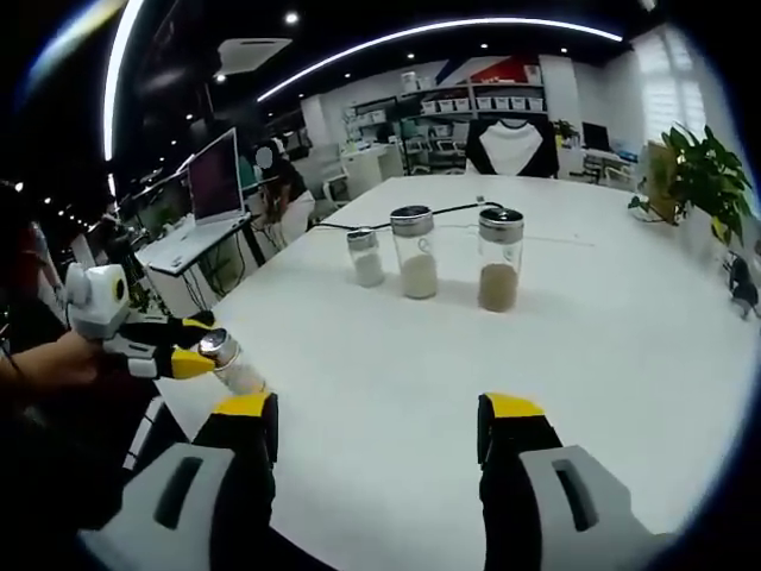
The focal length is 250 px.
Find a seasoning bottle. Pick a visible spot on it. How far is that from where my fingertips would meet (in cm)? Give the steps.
Where the fingertips would meet: at (398, 386), depth ≈ 12.8 cm
Seasoning bottle: at (410, 220), depth ≈ 29.5 cm
Ahead = object depth − fingertip depth = 29.5 − 12.8 = 16.7 cm
Right of the fingertips ≈ 2.9 cm
Down from the fingertips ≈ -13.3 cm
Distance = √(ahead² + right² + down²) = √(16.7² + 2.9² + (-13.3)²) = 21.5 cm
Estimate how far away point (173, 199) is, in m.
3.038
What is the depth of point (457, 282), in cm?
37.2
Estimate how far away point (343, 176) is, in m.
2.954
